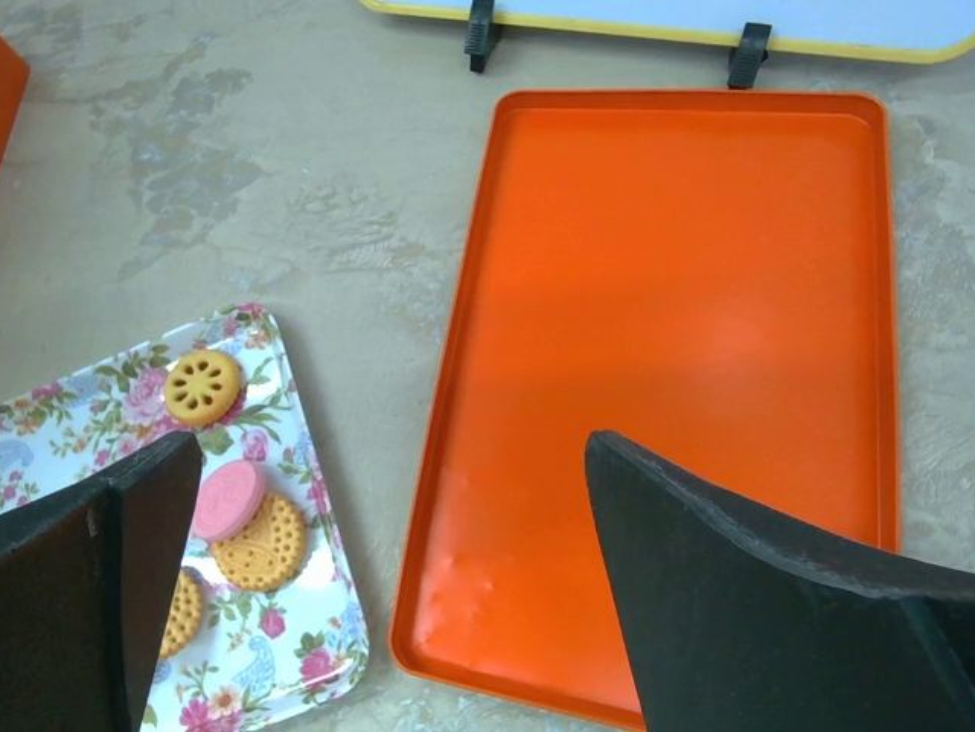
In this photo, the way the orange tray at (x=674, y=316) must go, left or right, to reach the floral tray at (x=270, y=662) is left.
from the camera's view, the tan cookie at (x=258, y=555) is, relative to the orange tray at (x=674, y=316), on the left.
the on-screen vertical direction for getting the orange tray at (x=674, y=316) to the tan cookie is down
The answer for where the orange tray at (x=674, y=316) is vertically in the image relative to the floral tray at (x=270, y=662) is up.
